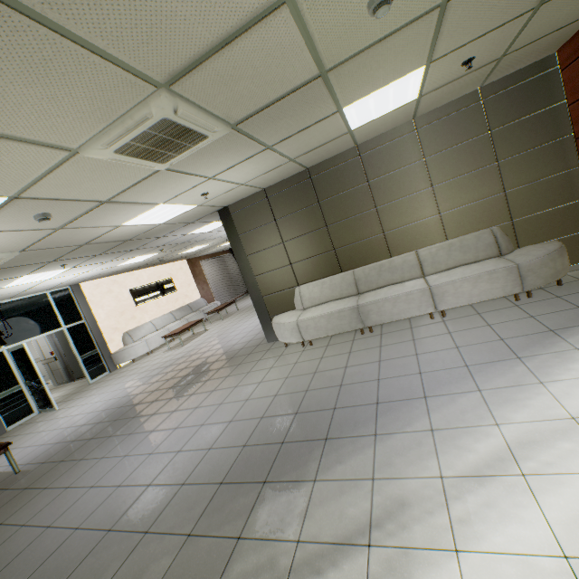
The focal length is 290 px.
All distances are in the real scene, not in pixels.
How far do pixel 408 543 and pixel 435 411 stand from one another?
50.1 inches

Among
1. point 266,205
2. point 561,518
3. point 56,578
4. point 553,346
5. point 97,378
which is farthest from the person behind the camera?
point 97,378

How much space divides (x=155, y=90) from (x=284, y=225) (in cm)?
420

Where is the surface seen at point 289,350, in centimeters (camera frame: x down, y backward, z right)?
(125, -591, -1)

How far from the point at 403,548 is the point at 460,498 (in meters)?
0.51

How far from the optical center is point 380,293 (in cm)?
521

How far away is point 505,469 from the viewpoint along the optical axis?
1995 mm

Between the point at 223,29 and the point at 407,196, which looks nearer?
the point at 223,29

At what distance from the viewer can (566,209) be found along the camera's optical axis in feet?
15.2

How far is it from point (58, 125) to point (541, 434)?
4.17m

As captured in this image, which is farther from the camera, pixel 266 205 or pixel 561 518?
pixel 266 205

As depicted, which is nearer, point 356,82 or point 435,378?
point 356,82

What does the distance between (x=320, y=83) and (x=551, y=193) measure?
436 cm

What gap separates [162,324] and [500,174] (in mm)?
12259

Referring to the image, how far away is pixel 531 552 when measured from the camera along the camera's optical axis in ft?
5.00

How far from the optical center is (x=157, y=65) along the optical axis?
1.84m

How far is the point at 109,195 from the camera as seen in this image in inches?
141

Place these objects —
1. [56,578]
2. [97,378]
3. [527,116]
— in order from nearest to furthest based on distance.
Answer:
[56,578] → [527,116] → [97,378]

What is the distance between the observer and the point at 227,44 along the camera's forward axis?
74.1 inches

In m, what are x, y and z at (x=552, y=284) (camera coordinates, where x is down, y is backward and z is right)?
(-0.08, -4.58, 4.16)

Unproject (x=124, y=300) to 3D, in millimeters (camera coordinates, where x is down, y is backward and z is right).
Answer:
(447, -11453, -6532)

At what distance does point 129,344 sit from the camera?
10680 mm

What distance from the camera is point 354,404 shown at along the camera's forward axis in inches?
131
